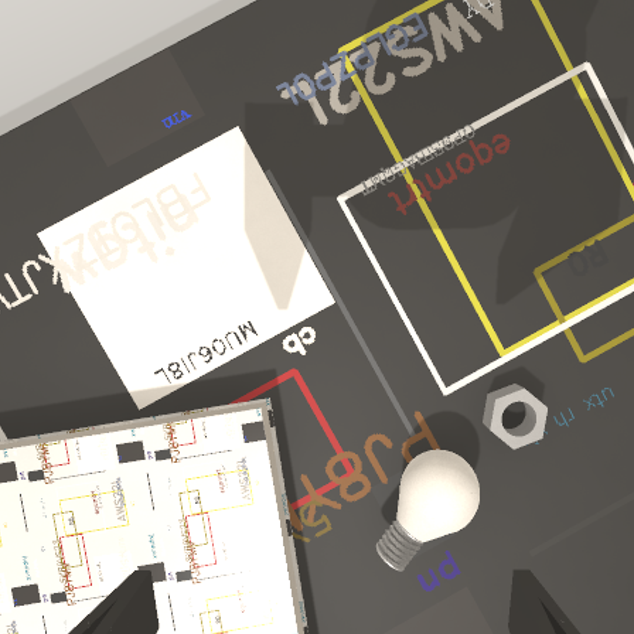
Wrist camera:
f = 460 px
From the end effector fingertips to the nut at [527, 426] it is 14.1 cm.
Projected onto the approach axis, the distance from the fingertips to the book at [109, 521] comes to 8.2 cm.
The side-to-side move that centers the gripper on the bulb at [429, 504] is 3.4 cm right.
